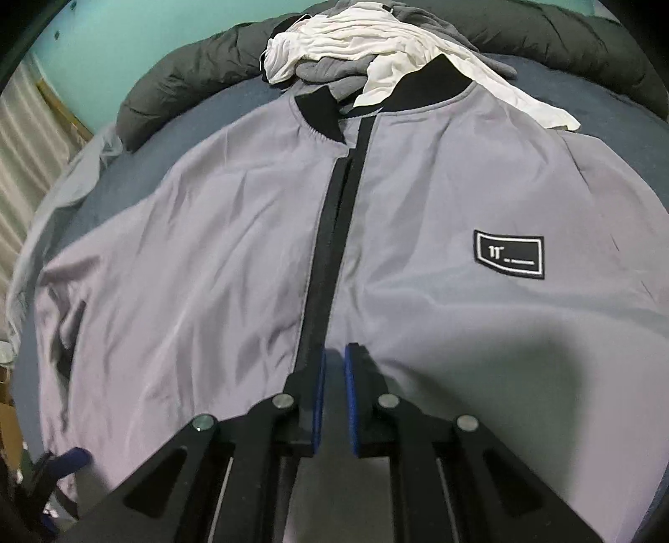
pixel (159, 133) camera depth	51.7 cm
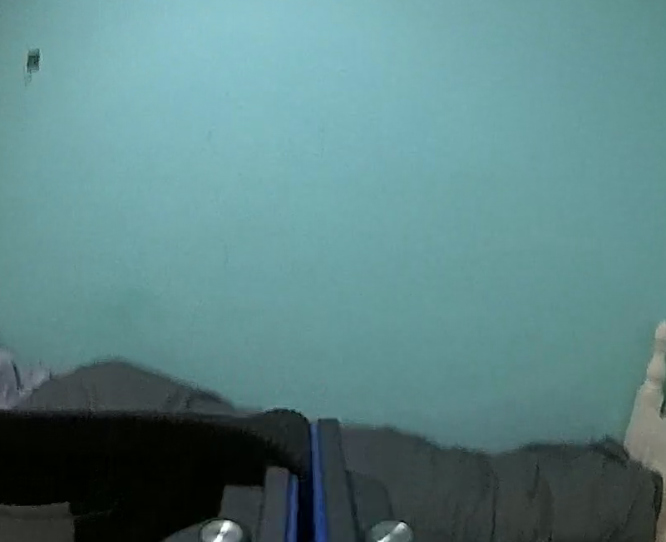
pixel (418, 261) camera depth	135.7 cm
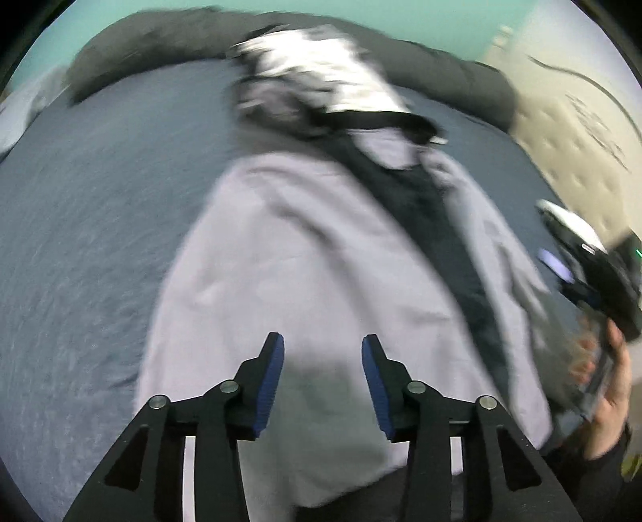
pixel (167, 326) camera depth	19.0 cm
